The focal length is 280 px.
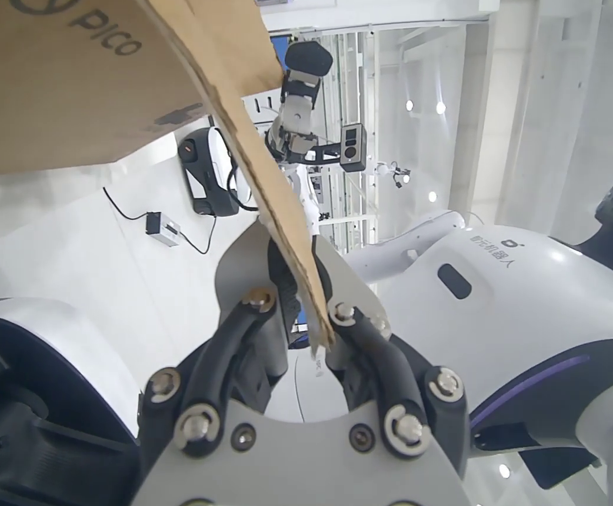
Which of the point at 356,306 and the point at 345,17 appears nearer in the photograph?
the point at 356,306

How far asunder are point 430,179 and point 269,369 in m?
8.013

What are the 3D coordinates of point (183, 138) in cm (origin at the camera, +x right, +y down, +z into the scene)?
(-95.5, -89.2, 211.5)

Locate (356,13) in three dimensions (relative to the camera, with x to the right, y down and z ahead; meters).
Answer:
(1.053, -5.062, 5.531)

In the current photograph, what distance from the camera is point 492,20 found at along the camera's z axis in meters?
4.730

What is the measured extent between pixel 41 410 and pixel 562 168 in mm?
7037

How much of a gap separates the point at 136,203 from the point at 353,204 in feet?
23.505

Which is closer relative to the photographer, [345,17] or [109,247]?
[109,247]

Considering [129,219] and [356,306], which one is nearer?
[356,306]

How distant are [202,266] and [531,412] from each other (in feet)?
7.451

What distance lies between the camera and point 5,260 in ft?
2.522

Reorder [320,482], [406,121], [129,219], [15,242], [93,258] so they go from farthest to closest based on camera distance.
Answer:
[406,121] → [129,219] → [93,258] → [15,242] → [320,482]

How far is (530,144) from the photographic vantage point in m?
5.424

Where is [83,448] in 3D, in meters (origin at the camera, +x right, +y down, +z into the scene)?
(-0.499, 0.437, 0.605)

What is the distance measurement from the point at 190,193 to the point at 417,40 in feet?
22.595

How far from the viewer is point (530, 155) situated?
214.99 inches

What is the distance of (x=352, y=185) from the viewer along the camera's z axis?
7.812 m

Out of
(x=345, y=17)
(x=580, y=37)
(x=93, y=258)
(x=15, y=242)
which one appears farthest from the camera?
(x=345, y=17)

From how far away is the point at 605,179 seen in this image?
4.129 m

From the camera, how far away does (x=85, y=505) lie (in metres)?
0.555

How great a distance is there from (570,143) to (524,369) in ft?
21.419

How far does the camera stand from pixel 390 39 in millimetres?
6337

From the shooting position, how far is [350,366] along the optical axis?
0.079 m
